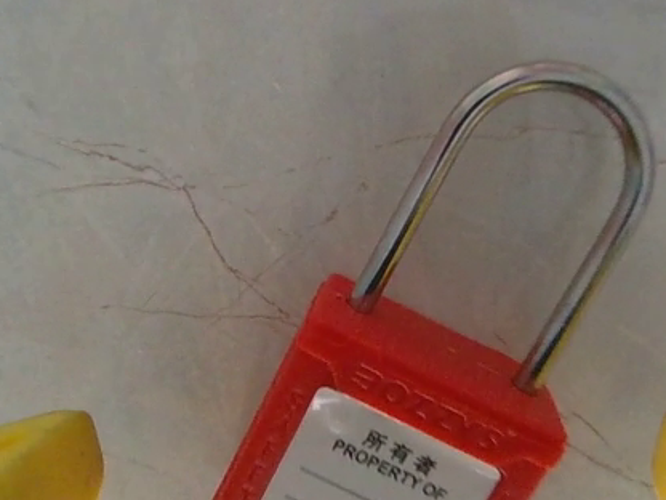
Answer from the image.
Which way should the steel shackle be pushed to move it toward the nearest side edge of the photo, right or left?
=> right
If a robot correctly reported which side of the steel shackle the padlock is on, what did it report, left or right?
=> left
